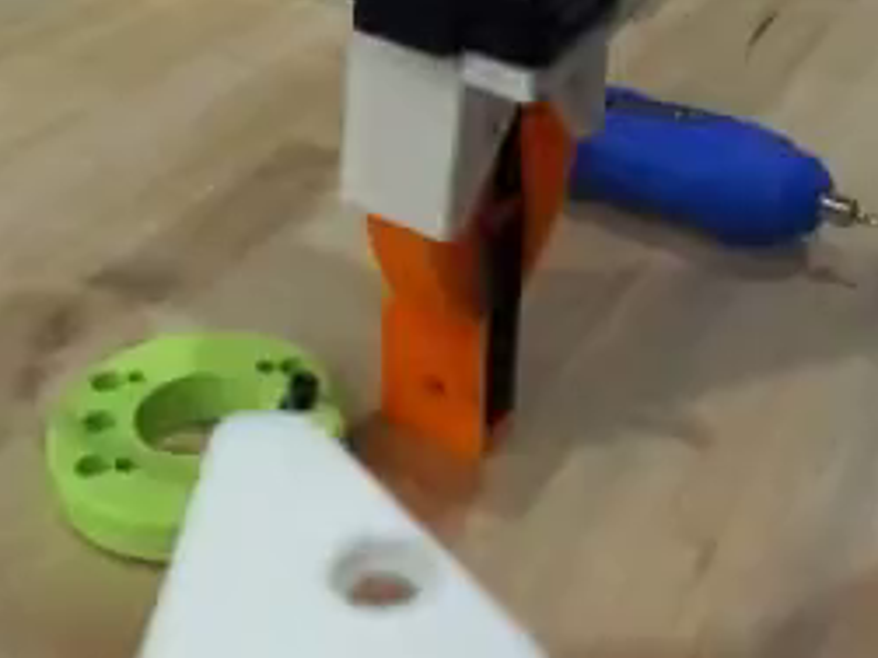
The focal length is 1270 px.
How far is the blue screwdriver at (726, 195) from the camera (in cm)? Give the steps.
Actual size ≈ 4.5 cm
Edge pixels: (714, 235), (748, 125)
Size in pixels = √((748 − 714)² + (235 − 125)²) = 115 px
Depth = focal length × actual size ÷ size in pixels = 1270 × 4.5 ÷ 115 = 49.7 cm
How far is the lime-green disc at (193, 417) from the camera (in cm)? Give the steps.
Actual size ≈ 8.6 cm
Edge pixels: (64, 507), (294, 348)
Size in pixels = √((294 − 64)² + (507 − 348)²) = 280 px
Depth = focal length × actual size ÷ size in pixels = 1270 × 8.6 ÷ 280 = 39.0 cm
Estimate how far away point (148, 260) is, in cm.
48.8
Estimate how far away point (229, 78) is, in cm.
61.7
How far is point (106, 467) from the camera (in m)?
0.37
